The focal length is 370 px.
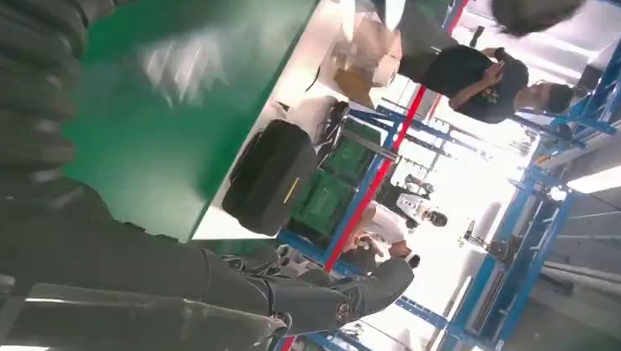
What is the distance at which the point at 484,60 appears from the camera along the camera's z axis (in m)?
2.345

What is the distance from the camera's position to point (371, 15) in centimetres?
112.2

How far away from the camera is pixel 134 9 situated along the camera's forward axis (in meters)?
0.426

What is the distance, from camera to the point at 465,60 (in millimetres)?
2377

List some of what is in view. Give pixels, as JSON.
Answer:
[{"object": "black case", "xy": [269, 180]}]

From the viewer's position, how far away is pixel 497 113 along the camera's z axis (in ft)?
8.092
